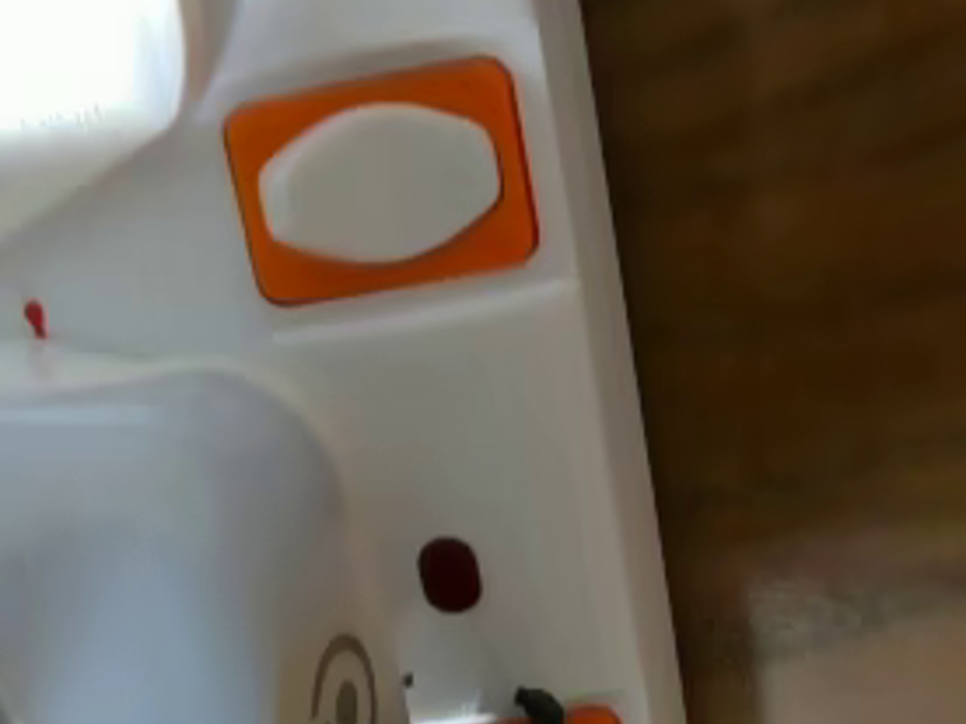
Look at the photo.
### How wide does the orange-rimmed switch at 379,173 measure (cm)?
1.5 centimetres or so.

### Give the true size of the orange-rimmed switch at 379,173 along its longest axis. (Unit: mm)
Around 22 millimetres, longest side.

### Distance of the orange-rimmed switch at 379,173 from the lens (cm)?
The depth is 8.5 centimetres.

